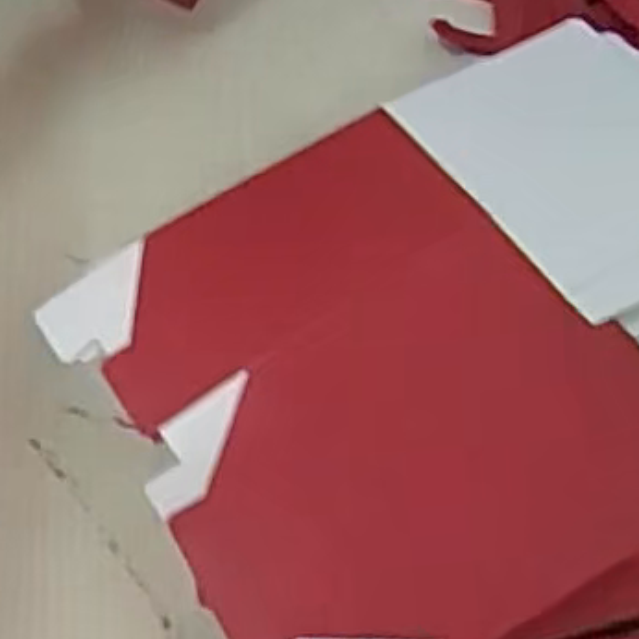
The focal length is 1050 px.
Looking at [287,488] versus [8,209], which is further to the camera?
[8,209]

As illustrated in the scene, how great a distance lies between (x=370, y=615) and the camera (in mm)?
305

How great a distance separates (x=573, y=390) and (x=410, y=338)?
0.177 ft

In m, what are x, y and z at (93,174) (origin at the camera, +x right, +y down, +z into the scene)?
(-0.106, -0.068, 0.486)

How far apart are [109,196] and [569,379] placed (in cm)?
23.7

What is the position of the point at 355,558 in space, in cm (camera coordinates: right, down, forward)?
(1.0, 6.9, 31.4)

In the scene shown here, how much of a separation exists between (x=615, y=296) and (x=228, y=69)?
0.797 ft

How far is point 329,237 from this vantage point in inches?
14.36

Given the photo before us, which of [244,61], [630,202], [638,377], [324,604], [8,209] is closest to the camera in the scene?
[324,604]

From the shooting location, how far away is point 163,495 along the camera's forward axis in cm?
32.6

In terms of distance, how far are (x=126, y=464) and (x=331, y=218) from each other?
0.117m

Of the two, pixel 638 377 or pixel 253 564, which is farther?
pixel 638 377

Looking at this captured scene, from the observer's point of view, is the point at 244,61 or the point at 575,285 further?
the point at 244,61

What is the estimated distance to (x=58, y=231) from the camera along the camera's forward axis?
47.1 cm

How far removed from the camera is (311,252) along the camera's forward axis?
0.361m

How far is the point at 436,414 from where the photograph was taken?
1.113 feet

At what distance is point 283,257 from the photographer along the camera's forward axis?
1.178 ft

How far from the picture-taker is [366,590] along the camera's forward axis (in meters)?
0.309

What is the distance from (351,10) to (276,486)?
298 mm

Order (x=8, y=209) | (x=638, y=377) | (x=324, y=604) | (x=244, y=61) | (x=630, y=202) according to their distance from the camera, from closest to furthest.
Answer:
(x=324, y=604) < (x=638, y=377) < (x=630, y=202) < (x=8, y=209) < (x=244, y=61)

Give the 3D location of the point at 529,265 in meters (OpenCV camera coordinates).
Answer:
(0.071, -0.019, 0.366)

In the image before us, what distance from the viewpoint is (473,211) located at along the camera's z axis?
37.4cm

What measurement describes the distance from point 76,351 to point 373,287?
0.102 metres
